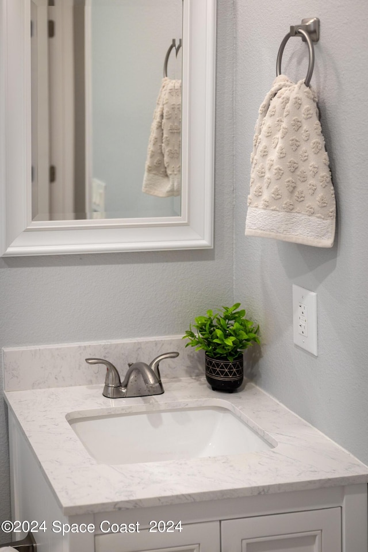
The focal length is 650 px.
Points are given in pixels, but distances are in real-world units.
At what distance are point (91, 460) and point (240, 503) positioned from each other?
0.29 m

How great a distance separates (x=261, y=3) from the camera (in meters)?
1.54

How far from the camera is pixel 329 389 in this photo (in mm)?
1312

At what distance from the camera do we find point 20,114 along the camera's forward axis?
5.24ft

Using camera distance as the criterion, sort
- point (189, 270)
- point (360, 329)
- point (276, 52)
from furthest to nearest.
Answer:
point (189, 270)
point (276, 52)
point (360, 329)

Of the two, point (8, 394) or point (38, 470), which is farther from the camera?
point (8, 394)

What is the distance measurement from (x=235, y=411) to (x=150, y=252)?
1.59ft

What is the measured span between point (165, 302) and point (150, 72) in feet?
1.98

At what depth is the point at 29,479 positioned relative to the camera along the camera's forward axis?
4.74ft

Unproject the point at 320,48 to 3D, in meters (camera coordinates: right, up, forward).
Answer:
(0.27, 0.44, 1.27)

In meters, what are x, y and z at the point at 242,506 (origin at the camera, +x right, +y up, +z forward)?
(0.10, -0.41, 1.16)

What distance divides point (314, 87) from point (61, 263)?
77cm

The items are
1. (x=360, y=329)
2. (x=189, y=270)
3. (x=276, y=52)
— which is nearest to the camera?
(x=360, y=329)

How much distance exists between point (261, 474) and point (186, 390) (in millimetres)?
518

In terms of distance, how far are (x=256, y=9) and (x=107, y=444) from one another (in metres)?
1.10

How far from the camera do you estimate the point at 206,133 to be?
174 cm

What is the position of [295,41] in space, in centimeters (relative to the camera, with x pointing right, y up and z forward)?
(23, 49, 138)

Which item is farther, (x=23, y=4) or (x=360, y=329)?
(x=23, y=4)

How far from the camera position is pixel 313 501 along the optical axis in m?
1.19

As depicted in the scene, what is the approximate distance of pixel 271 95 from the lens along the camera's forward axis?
1314 mm

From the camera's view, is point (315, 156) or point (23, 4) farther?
point (23, 4)

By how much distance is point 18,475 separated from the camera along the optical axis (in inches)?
63.5

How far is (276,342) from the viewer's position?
1.56 m
